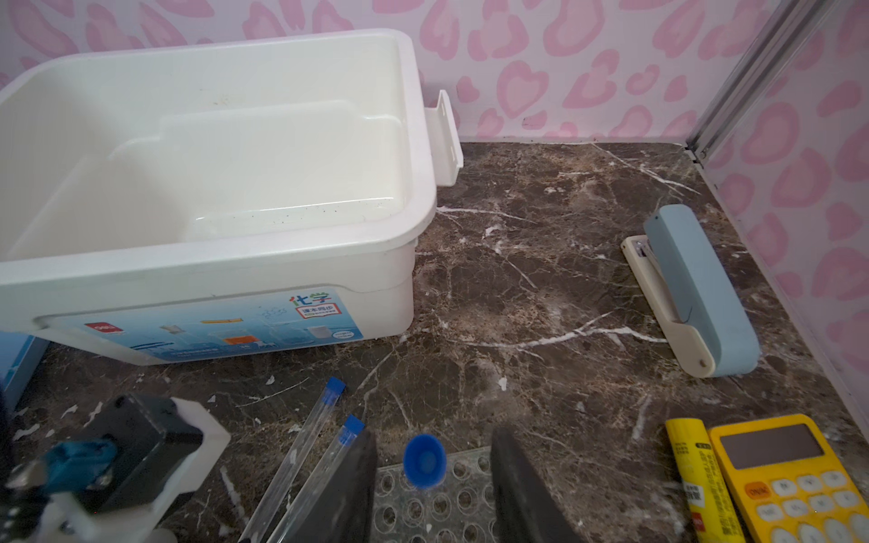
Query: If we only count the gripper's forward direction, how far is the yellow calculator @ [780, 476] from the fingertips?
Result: 7.3 centimetres
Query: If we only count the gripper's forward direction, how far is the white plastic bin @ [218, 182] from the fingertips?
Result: 30.3 centimetres
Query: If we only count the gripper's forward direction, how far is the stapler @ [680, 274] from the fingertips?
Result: 18.3 centimetres
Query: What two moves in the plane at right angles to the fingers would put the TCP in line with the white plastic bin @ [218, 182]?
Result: left: 24.4 centimetres / up: 1.6 centimetres
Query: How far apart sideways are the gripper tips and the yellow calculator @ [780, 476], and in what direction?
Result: right: 25.9 centimetres
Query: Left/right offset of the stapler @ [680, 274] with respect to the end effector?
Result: right: 23.0 centimetres
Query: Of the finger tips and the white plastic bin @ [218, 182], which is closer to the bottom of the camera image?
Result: the finger tips
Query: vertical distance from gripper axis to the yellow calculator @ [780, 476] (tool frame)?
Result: down: 13.9 centimetres
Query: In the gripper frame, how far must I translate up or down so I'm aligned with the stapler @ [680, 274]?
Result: down: 3.9 centimetres
